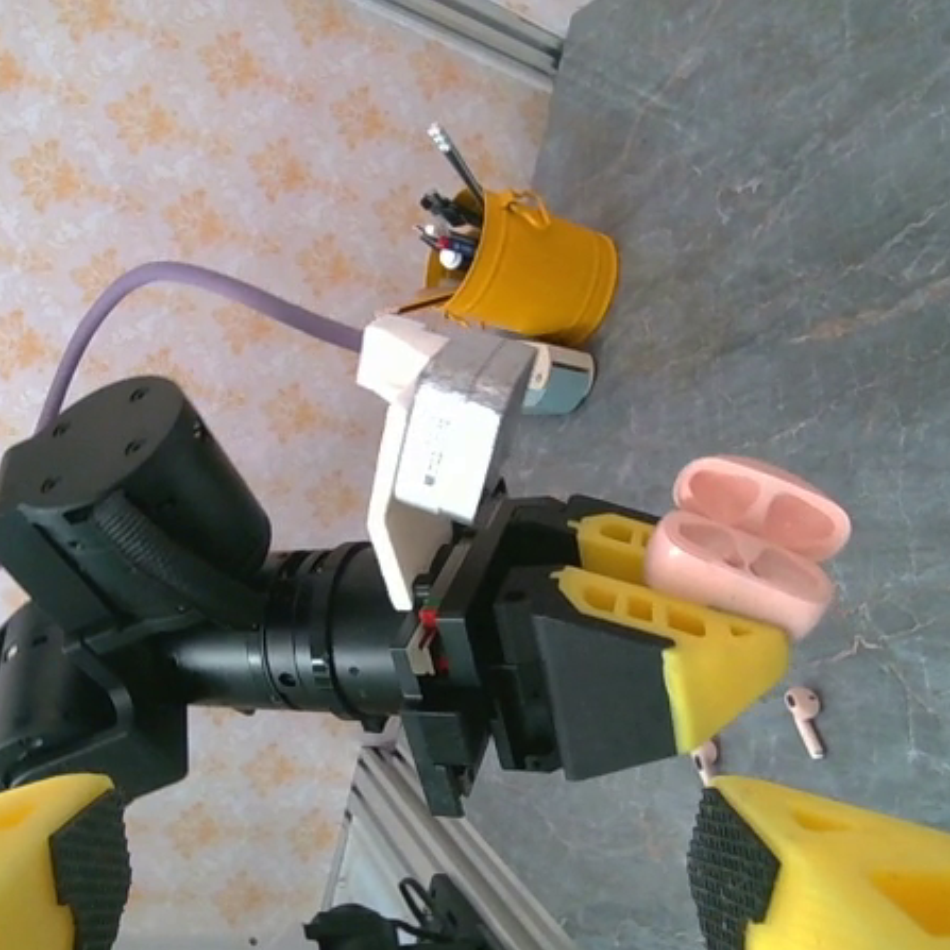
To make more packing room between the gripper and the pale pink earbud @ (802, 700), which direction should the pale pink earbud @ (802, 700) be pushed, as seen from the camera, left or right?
Right
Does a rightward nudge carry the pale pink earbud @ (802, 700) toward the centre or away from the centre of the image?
Away from the centre
